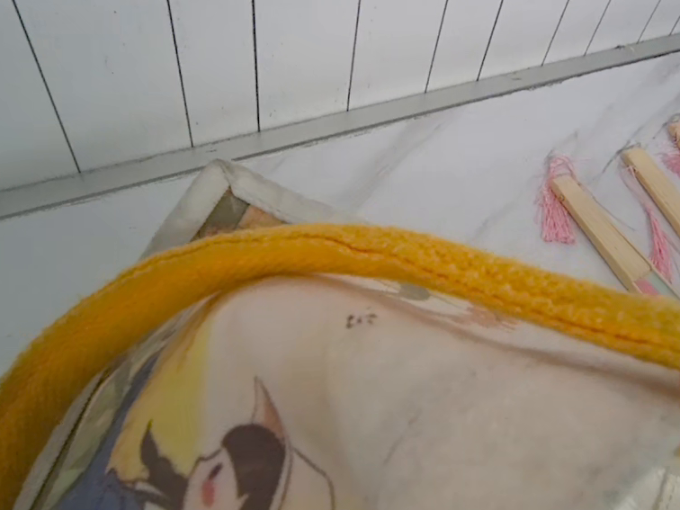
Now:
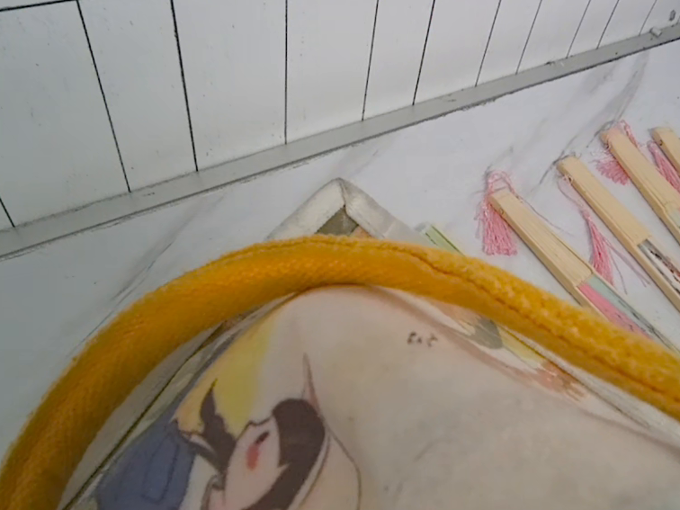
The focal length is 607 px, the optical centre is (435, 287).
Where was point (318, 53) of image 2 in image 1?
[389, 20]
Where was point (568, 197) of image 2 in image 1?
[630, 189]
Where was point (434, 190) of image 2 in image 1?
[494, 170]
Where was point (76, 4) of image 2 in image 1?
out of view
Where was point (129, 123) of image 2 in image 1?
[197, 78]
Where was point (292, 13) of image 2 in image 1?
out of view
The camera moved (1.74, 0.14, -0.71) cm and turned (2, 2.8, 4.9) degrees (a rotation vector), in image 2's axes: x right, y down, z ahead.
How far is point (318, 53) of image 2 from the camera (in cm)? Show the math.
In image 1: (389, 20)
Lens distortion: small, but non-square pixels can throw off triangulation
Depth ≈ 47.3 cm
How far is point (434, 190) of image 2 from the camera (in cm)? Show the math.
In image 1: (494, 170)
Lens distortion: small, but non-square pixels can throw off triangulation
Depth ≈ 50.8 cm
